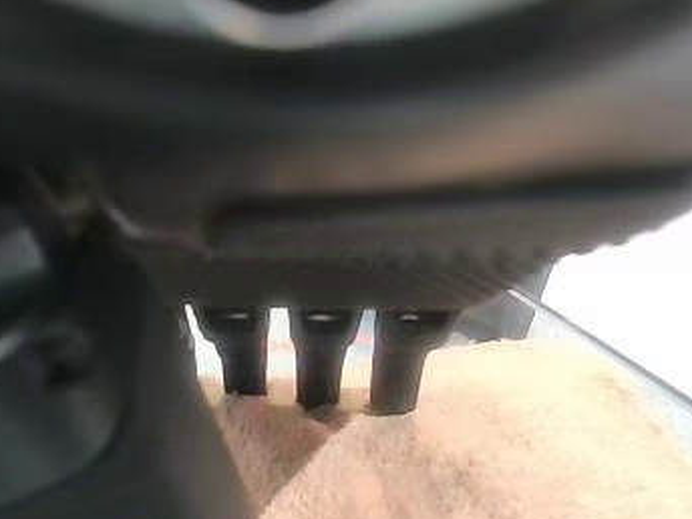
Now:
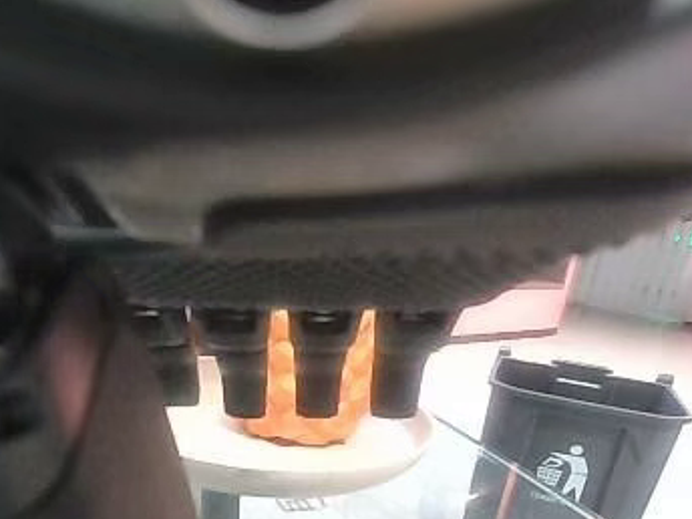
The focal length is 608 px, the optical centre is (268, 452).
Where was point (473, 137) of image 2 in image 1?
on the gripper
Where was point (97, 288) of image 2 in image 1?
on the gripper
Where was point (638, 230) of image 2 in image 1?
on the gripper
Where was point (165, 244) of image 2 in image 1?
on the gripper
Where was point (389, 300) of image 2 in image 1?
on the gripper
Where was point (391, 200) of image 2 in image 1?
on the gripper
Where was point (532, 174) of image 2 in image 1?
on the gripper
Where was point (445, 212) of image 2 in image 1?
on the gripper
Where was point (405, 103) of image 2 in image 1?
on the gripper
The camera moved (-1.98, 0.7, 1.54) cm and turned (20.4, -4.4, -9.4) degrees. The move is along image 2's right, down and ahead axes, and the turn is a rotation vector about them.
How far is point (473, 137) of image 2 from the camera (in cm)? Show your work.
Same point in image 1: it moves with the camera, so can't triangulate
Depth ≈ 4.5 cm
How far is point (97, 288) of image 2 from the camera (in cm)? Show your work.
Same point in image 1: it moves with the camera, so can't triangulate
Depth ≈ 5.5 cm
